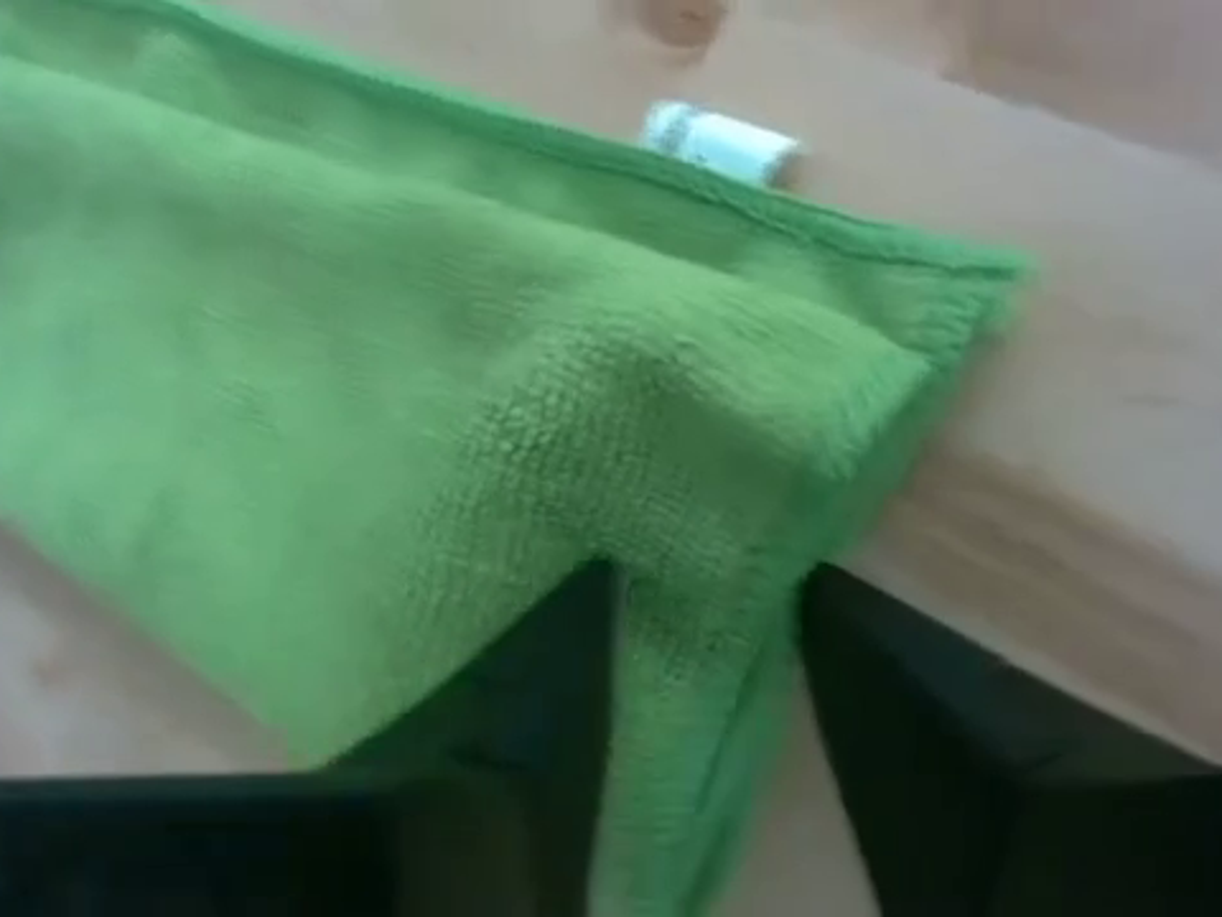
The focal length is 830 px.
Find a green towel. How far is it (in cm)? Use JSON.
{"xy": [380, 352], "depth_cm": 12.9}
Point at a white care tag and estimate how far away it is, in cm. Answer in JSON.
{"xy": [696, 136], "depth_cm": 12.2}
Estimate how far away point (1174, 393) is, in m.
0.102
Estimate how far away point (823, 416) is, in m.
0.099
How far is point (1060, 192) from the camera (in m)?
0.109
